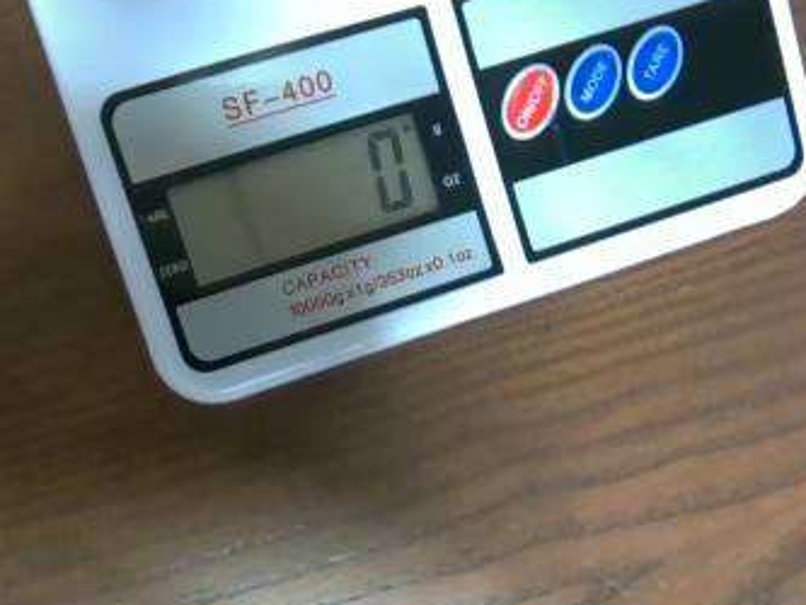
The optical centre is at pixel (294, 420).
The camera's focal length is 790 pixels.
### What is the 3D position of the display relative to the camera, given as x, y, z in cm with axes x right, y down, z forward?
(0.9, -4.6, 15.6)

